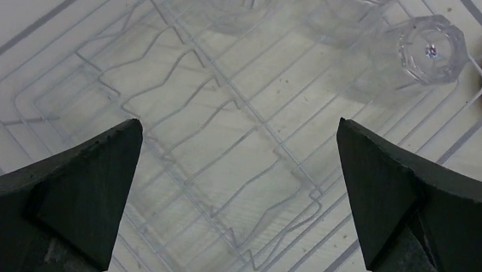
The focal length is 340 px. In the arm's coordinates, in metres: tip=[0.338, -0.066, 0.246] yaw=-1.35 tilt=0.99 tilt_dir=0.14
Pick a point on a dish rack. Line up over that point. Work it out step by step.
Dish rack: at (238, 206)
Where the gripper would land: (219, 138)
Offset right in the image ≈ 0.022 m
Offset up in the image ≈ -0.076 m
Image right, in the arm's axes = (cos(yaw), sin(yaw)) = (cos(-1.35), sin(-1.35)) = (0.219, -0.976)
Image up, in the arm's axes = (-sin(yaw), cos(yaw)) = (0.976, 0.219)
Move = offset right × image right + offset up × image up = 0.022 × (0.219, -0.976) + (-0.076) × (0.976, 0.219) = (-0.069, -0.038) m
Target = tip + move = (0.338, -0.066) + (-0.069, -0.038) = (0.269, -0.104) m
Length of the move = √((-0.069)² + (-0.038)²) = 0.079 m
Lined up before moving (within 0.02 m)? 0.079 ≥ 0.02, so no
